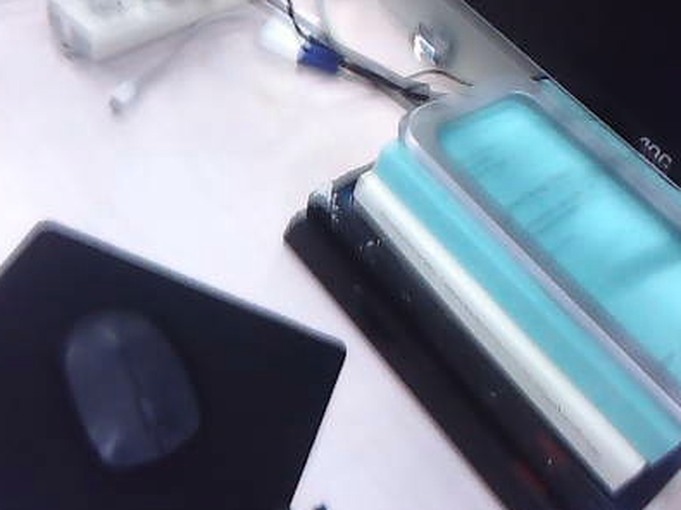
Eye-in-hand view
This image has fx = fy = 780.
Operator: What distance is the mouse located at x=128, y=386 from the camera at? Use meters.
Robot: 0.442 m
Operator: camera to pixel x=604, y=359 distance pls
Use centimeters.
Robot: 44.9 cm
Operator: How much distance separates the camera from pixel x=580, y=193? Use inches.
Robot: 21.0 in
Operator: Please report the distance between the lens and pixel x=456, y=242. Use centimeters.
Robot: 49.9 cm
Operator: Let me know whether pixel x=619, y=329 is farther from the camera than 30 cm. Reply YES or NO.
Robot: YES
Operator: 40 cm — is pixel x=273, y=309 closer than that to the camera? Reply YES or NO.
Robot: NO
